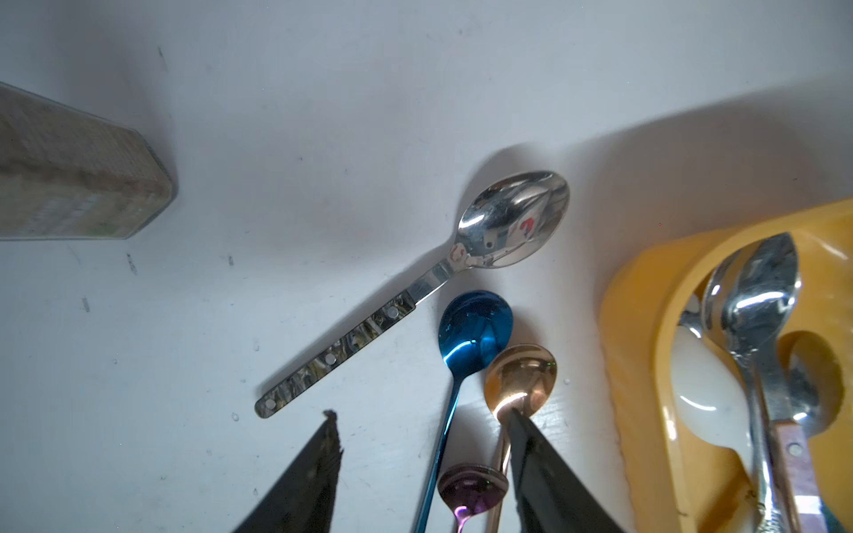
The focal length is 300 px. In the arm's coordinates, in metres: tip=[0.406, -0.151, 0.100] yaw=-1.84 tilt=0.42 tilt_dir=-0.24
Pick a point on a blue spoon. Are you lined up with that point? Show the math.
Blue spoon: at (475, 328)
Where the gripper would land: (426, 342)
Error right in the picture ≈ 0.025 m
Error up in the picture ≈ 0.014 m
Picture right, in the arm's axes = (cos(yaw), sin(yaw)) = (cos(-1.84), sin(-1.84)) = (-0.266, -0.964)
Picture up, in the arm's axes = (-sin(yaw), cos(yaw)) = (0.964, -0.266)
Move = error right · picture right + error up · picture up = 0.025 · (-0.266, -0.964) + 0.014 · (0.964, -0.266) = (0.007, -0.028) m
Goal = tip + move = (0.406, -0.151) + (0.007, -0.028) = (0.413, -0.179) m
Distance to move = √(0.007² + (-0.028)²) = 0.029 m
Lined up (within 0.02 m)? 0.029 ≥ 0.02, so no
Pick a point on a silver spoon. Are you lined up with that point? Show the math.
Silver spoon: at (511, 219)
Where the gripper would land: (426, 342)
Error right in the picture ≈ 0.043 m
Error up in the picture ≈ 0.068 m
Picture right, in the arm's axes = (cos(yaw), sin(yaw)) = (cos(-1.84), sin(-1.84)) = (-0.266, -0.964)
Picture up, in the arm's axes = (-sin(yaw), cos(yaw)) = (0.964, -0.266)
Move = error right · picture right + error up · picture up = 0.043 · (-0.266, -0.964) + 0.068 · (0.964, -0.266) = (0.054, -0.060) m
Goal = tip + move = (0.406, -0.151) + (0.054, -0.060) = (0.460, -0.211) m
Distance to move = √(0.054² + (-0.060)²) = 0.081 m
Lined up (within 0.02 m)? 0.081 ≥ 0.02, so no
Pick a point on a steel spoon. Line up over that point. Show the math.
Steel spoon: at (522, 369)
Where the gripper would land: (426, 342)
Error right in the picture ≈ 0.051 m
Error up in the picture ≈ -0.007 m
Picture right, in the arm's axes = (cos(yaw), sin(yaw)) = (cos(-1.84), sin(-1.84)) = (-0.266, -0.964)
Picture up, in the arm's axes = (-sin(yaw), cos(yaw)) = (0.964, -0.266)
Move = error right · picture right + error up · picture up = 0.051 · (-0.266, -0.964) + (-0.007) · (0.964, -0.266) = (-0.020, -0.047) m
Goal = tip + move = (0.406, -0.151) + (-0.020, -0.047) = (0.386, -0.198) m
Distance to move = √((-0.020)² + (-0.047)²) = 0.051 m
Lined up to begin with (within 0.02 m)? 0.051 ≥ 0.02, so no
